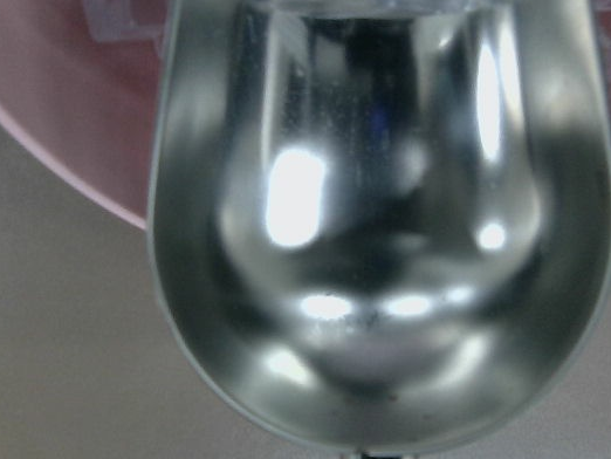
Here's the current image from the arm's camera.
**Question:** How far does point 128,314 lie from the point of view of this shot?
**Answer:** approximately 255 millimeters

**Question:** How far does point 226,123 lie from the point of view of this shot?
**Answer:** approximately 130 millimeters

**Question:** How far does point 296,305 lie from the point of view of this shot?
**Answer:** approximately 122 millimeters

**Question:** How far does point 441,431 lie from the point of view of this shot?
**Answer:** approximately 117 millimeters

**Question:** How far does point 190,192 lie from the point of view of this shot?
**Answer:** approximately 126 millimeters

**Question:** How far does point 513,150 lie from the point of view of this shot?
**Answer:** approximately 124 millimeters

